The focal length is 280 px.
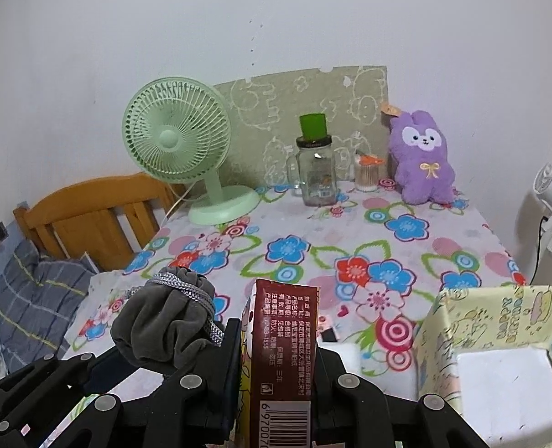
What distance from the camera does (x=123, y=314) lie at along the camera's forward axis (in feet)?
0.384

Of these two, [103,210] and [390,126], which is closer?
[390,126]

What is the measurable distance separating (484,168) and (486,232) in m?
0.299

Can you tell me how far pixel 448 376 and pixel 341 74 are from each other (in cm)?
61.1

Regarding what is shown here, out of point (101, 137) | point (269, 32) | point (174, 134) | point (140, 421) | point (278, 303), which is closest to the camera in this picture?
point (140, 421)

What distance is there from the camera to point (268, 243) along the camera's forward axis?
0.489m

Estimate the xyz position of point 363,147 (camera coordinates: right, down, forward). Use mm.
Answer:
(209, -188, 639)

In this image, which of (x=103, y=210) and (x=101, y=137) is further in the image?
(x=103, y=210)

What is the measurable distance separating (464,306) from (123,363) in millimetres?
256

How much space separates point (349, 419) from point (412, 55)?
27.18 inches

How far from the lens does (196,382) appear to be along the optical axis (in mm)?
70

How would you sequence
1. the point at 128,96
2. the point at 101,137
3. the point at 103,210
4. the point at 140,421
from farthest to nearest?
1. the point at 103,210
2. the point at 101,137
3. the point at 128,96
4. the point at 140,421

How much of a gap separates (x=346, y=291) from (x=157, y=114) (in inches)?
16.51

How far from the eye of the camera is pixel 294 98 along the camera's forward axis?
0.610 meters

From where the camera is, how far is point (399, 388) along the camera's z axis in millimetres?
223

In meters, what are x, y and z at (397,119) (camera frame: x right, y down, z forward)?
(0.267, -0.239, 0.555)

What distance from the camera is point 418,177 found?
0.507 meters

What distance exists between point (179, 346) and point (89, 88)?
863 millimetres

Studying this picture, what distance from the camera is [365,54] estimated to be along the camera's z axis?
1.730ft

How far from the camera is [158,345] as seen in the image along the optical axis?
0.368ft

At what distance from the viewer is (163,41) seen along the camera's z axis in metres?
0.560

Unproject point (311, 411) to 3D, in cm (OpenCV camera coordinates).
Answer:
(1.0, 5.1, 6.4)

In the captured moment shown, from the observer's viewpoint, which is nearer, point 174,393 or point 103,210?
point 174,393
